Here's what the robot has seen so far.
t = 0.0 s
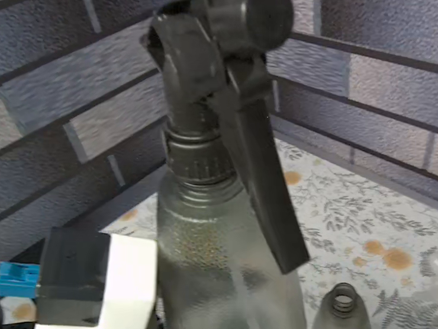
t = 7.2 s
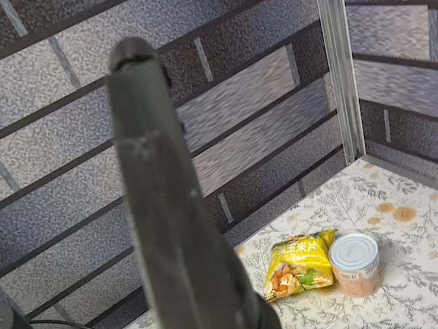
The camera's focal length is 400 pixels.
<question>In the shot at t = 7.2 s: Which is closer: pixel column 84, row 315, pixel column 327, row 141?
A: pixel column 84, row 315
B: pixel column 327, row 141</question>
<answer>A</answer>
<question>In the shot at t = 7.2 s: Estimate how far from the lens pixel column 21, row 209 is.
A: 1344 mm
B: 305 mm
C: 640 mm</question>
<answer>C</answer>
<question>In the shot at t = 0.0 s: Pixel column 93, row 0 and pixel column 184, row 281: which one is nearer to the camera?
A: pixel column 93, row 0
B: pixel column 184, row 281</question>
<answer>B</answer>
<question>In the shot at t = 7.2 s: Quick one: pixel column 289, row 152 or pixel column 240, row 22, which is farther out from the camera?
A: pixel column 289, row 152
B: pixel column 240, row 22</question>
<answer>A</answer>
